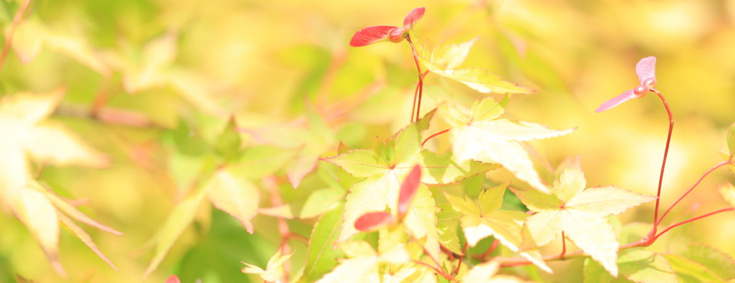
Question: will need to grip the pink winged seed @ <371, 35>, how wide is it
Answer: 5 mm

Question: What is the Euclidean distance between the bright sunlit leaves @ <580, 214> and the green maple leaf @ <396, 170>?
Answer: 55 mm

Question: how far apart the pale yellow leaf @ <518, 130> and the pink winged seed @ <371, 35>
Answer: 50 mm

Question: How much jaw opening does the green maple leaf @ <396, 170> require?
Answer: 44 mm

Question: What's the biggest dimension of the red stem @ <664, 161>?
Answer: 39 mm

